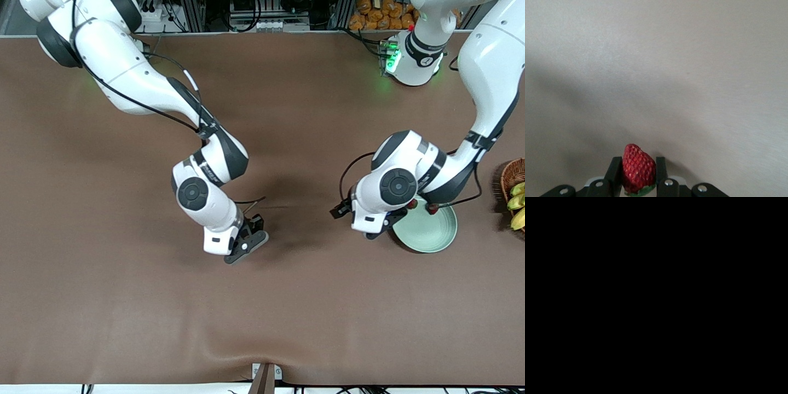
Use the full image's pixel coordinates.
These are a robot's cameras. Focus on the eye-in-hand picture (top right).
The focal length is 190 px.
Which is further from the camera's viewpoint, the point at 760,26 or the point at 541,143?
the point at 541,143

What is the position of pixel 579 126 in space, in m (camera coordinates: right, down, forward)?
(-0.080, 0.028, 0.198)

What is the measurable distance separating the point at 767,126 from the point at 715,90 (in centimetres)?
5.3

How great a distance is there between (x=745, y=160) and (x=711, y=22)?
4.97 inches

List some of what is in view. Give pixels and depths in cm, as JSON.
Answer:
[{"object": "dark-red strawberry", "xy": [638, 171], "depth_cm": 13.5}]

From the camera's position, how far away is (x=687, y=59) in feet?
0.60

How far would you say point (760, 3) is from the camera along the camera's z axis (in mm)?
173

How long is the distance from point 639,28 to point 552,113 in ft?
0.42

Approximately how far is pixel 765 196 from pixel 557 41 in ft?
0.82

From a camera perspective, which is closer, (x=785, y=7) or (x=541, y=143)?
(x=785, y=7)

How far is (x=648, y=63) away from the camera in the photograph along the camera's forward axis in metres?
0.19

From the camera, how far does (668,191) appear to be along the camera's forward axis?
0.357 ft

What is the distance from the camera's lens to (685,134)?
0.582 feet

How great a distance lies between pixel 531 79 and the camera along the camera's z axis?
21.4cm

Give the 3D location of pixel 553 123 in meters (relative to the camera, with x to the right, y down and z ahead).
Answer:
(-0.110, 0.027, 0.204)

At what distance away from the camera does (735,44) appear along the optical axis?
0.17 metres

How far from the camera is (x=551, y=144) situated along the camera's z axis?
202 mm

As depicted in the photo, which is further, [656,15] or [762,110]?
[656,15]
